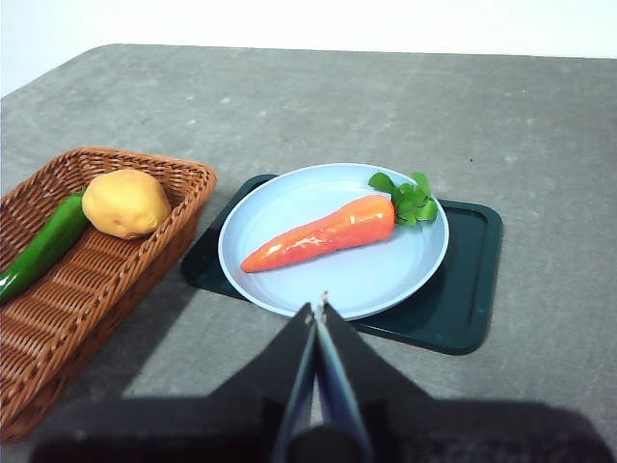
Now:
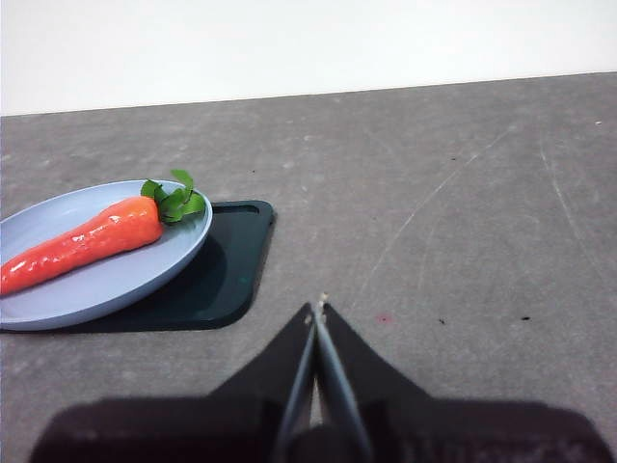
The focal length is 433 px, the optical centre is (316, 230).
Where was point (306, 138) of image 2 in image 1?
[529, 121]
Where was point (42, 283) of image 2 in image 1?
[290, 263]
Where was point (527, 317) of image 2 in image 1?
out of view
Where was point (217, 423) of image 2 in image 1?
on the gripper
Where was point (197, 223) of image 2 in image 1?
[424, 226]
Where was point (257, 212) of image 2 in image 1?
[485, 222]
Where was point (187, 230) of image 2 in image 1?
[413, 230]
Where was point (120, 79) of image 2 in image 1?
[326, 21]
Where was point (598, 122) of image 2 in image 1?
out of view
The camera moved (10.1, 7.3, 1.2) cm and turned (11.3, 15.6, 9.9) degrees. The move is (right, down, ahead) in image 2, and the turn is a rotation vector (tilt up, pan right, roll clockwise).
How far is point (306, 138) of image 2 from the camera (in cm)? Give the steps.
Match in image 1: (529, 121)
Lens distortion: small
With the camera's turn undone = (529, 121) rotated by (-11.3, -15.6, -9.9) degrees = (381, 193)
Disparity in x = 381 - 306 = 75 px
Pixels from centre = 381 - 316 = 65 px
Depth = (focal length × move right - pixels from centre × move ahead) / disparity = (433 × 10.1 - 65 × 1.2) / 75 = (4373.3 - 78) / 75 = 4295.3 / 75 = 57.3 cm
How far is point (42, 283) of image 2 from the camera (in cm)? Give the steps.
Match in image 1: (290, 263)
Lens distortion: small
With the camera's turn undone = (290, 263) rotated by (-11.3, -15.6, -9.9) degrees = (178, 371)
Disparity in x = 178 - 42 = 136 px
Pixels from centre = 178 - 316 = -138 px
Depth = (focal length × move right - pixels from centre × move ahead) / disparity = (433 × 10.1 - (-138) × 1.2) / 136 = (4373.3 - (-165.6)) / 136 = 4538.9 / 136 = 33.4 cm
